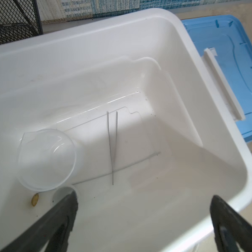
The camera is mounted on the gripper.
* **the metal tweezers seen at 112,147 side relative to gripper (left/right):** Left.
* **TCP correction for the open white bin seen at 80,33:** Left 6.6 centimeters and up 10.0 centimeters.
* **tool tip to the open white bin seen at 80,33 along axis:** 12.0 centimeters.
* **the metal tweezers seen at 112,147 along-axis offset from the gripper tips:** 18.4 centimeters.
